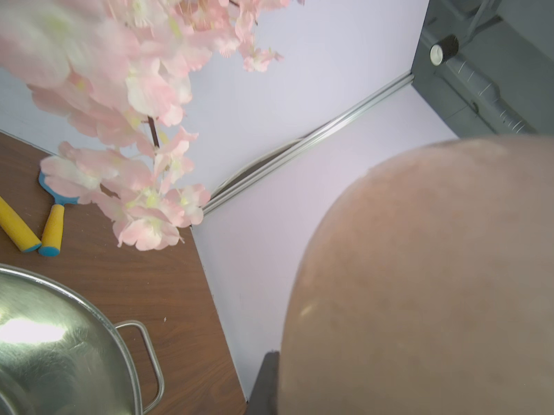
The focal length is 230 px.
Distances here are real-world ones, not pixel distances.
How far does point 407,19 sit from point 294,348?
82.2 cm

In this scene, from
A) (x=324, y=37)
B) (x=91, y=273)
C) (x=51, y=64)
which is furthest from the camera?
(x=324, y=37)

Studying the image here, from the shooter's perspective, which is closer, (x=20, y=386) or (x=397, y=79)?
(x=20, y=386)

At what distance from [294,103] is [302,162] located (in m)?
0.201

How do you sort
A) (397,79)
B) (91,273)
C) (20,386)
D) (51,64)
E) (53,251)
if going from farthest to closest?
(397,79), (91,273), (53,251), (20,386), (51,64)

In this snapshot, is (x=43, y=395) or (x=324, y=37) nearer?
(x=43, y=395)

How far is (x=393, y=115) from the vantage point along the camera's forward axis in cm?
79.1

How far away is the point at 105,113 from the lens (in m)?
0.127

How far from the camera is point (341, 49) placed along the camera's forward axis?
62.8 cm

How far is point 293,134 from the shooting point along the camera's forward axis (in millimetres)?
827

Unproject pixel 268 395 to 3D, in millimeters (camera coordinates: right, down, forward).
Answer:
(-3, 51, 66)

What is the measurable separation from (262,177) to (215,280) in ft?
1.315

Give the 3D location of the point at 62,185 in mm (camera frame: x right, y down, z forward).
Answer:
(-125, -12, 141)

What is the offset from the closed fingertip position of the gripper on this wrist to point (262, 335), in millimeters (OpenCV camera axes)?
(-50, 330, 638)

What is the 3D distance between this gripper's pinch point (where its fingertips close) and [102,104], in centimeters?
14.0

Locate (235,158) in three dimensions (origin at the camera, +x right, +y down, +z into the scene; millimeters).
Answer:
(-146, -159, 839)

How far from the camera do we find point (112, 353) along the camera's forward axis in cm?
26.9

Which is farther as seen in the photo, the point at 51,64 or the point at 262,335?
the point at 262,335

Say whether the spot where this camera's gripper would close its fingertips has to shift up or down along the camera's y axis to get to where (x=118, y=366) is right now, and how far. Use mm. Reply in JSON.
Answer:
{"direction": "down", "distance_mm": 119}

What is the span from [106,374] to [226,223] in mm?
651

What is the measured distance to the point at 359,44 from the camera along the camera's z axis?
631 millimetres

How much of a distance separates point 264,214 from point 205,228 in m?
0.262

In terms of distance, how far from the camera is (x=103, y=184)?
0.493ft

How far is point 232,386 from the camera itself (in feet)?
2.193

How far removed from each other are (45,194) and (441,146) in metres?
0.657

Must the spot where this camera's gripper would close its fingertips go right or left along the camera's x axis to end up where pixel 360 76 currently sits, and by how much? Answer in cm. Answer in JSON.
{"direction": "right", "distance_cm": 25.5}

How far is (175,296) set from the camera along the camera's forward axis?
66.4cm
